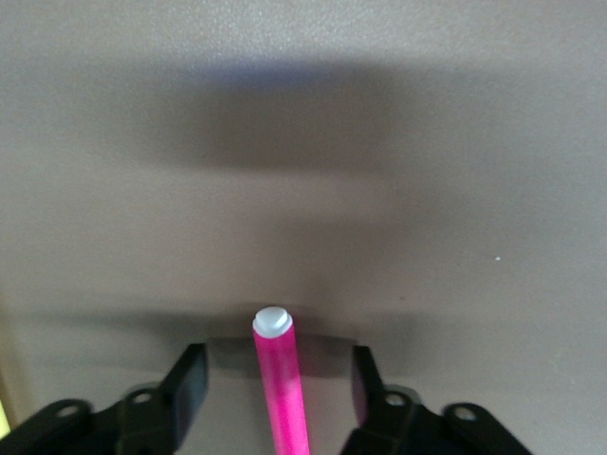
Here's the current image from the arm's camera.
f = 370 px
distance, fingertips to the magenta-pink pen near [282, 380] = 1.8 centimeters
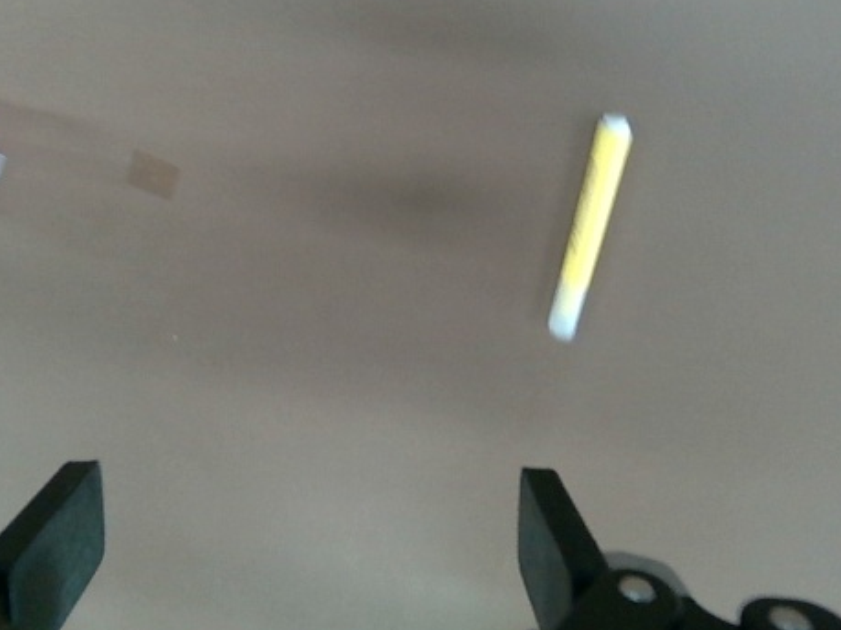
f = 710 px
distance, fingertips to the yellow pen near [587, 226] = 27.7 centimeters
